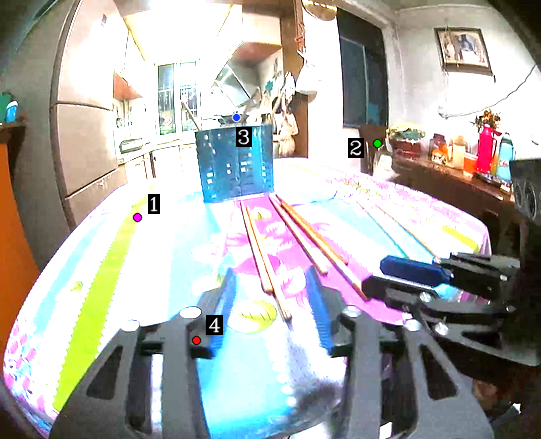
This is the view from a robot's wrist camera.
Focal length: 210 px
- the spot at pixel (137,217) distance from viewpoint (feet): 1.1
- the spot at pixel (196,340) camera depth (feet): 0.2
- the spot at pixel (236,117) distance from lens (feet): 6.6
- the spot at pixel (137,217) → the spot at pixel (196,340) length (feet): 1.2
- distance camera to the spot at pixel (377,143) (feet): 5.6
